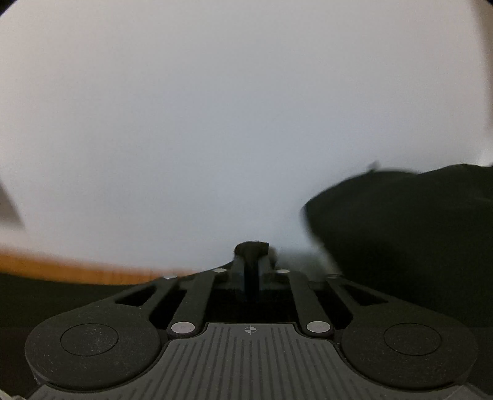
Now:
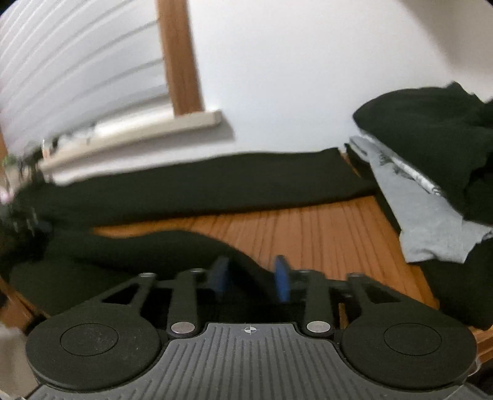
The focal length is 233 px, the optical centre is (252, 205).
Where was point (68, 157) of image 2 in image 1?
out of view
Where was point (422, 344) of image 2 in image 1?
on the gripper
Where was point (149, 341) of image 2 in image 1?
on the gripper
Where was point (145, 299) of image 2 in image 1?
on the gripper
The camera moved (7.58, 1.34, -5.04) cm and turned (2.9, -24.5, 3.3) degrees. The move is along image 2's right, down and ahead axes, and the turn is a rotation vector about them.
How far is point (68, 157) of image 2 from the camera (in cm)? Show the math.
Same point in image 1: out of view, so can't triangulate
Depth by eye ≈ 50.3 cm
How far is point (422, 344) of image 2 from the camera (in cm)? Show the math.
Same point in image 1: it moves with the camera, so can't triangulate
Depth by eye ≈ 4.1 cm
